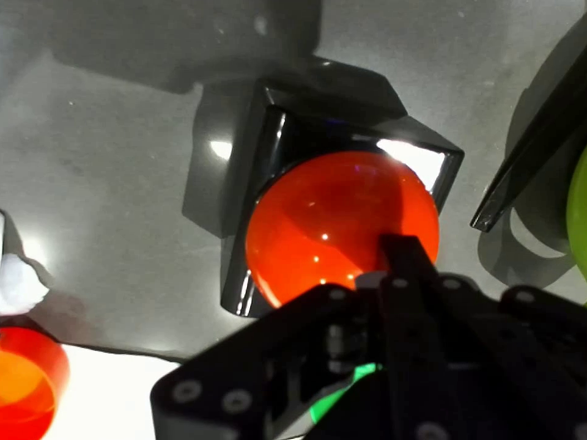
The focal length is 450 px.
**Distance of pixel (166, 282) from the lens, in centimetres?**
30.7

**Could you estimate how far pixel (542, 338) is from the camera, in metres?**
0.109

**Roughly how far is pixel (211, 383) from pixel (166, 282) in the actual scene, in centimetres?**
22.9

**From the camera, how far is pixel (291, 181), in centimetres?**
18.1

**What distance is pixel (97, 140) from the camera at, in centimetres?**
26.0

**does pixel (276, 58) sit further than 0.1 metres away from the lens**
yes

